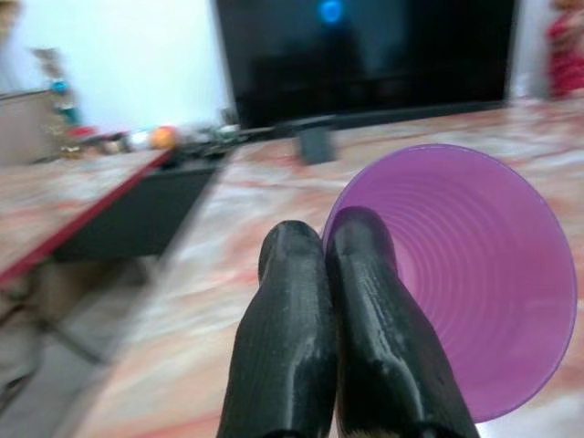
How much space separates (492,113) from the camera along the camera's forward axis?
0.881 m

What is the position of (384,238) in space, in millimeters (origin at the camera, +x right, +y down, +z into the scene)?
(22, 5, 93)

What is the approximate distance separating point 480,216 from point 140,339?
0.955 ft

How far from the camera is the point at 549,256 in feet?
0.356

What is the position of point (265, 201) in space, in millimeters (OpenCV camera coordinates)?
(-46, -25, 555)

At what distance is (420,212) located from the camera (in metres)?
0.138

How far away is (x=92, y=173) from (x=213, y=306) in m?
0.704

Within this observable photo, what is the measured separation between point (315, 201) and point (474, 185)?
40.7 centimetres

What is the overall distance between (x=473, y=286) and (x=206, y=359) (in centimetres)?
21.8

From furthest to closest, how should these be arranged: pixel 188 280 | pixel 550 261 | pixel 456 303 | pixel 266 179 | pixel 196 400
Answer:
pixel 266 179 > pixel 188 280 > pixel 196 400 > pixel 456 303 > pixel 550 261

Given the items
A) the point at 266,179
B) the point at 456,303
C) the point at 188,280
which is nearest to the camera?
the point at 456,303

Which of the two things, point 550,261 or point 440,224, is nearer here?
point 550,261

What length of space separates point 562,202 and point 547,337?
0.399 metres

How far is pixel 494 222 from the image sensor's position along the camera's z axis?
0.124 metres

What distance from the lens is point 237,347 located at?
0.065 meters

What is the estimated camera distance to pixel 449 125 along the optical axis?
2.756 feet

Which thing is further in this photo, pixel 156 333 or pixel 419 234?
pixel 156 333

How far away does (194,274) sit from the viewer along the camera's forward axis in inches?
15.71

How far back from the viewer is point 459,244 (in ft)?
0.446

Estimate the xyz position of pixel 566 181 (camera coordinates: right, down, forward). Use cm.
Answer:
(34.3, -4.7, 46.7)

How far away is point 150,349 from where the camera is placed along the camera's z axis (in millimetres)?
302

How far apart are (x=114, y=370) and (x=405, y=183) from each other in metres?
0.273

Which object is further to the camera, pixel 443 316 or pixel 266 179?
pixel 266 179
